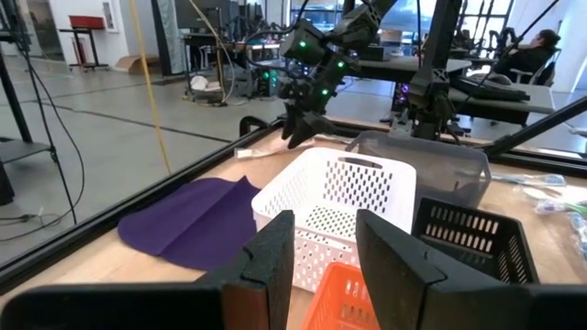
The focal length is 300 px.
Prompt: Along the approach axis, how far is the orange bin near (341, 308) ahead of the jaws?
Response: 4.1 in

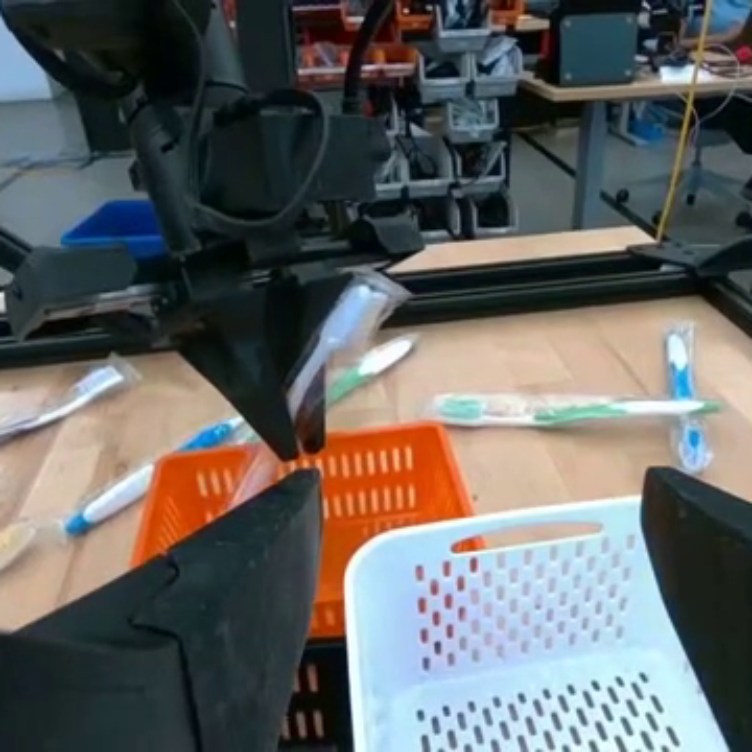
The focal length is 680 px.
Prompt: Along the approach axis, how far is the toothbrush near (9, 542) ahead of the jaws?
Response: 8.8 in

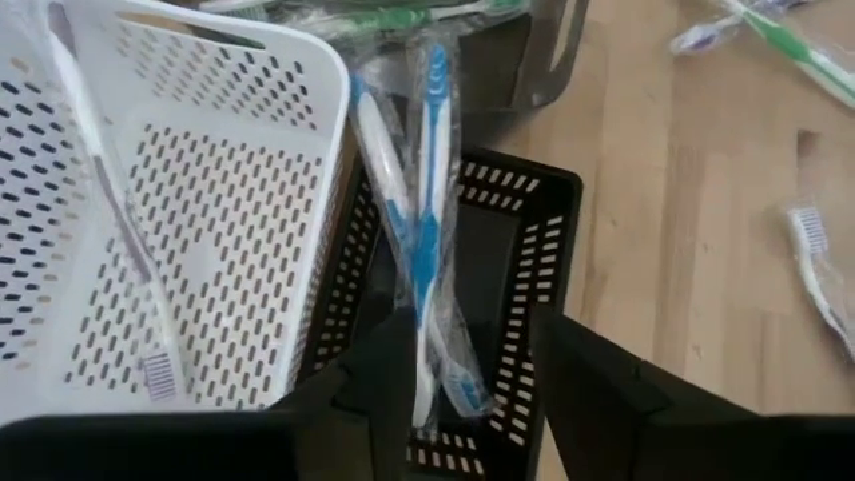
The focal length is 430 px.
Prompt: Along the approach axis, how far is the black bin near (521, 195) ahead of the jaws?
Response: 5.4 in

